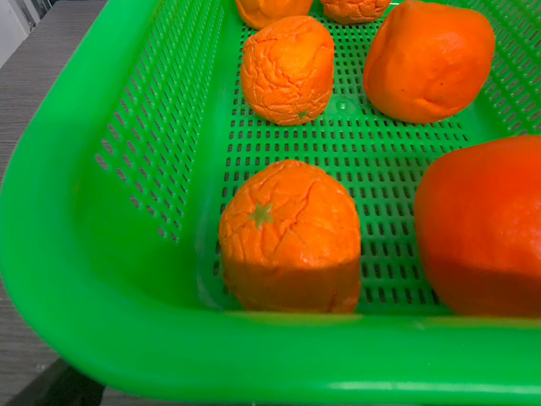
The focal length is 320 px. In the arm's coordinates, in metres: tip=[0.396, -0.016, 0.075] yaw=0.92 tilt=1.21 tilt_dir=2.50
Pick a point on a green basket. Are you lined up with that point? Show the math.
Green basket: pixel (281, 370)
Spot straight below the gripper: (251, 356)
Gap right in the image ≈ 0.005 m
Gap up in the image ≈ -0.012 m
Image right, in the arm's axes = (cos(yaw), sin(yaw)) = (cos(0.92), sin(0.92)) = (0.606, 0.796)
Image up, in the arm's axes = (-sin(yaw), cos(yaw)) = (-0.796, 0.606)
Move = gap right × image right + gap up × image up = 0.005 × (0.606, 0.796) + (-0.012) × (-0.796, 0.606) = (0.013, -0.003) m
Goal = tip + move = (0.396, -0.016) + (0.013, -0.003) = (0.409, -0.019) m
Length of the move = √(0.013² + (-0.003)²) = 0.013 m
Lined up (within 0.02 m)? 0.013 < 0.02, so yes
